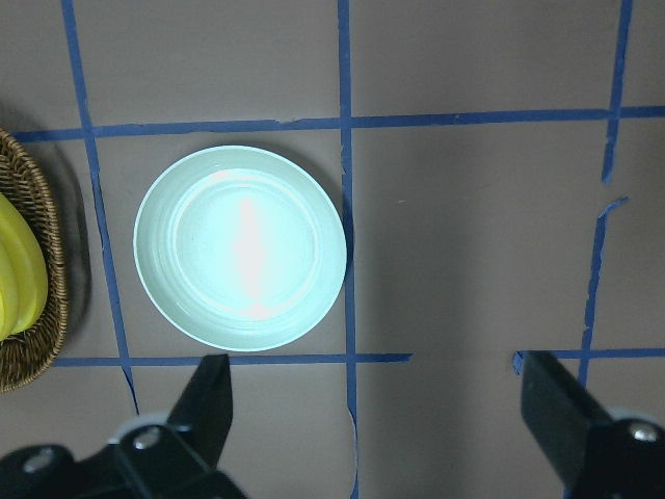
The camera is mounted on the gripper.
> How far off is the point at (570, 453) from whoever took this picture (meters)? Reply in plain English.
0.115 metres.
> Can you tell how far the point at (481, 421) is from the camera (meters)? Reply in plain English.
It's roughly 0.522 metres from the lens.
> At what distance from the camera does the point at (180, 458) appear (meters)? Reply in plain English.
0.093 metres.
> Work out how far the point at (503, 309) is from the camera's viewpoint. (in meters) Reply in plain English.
Looks like 0.485 metres.
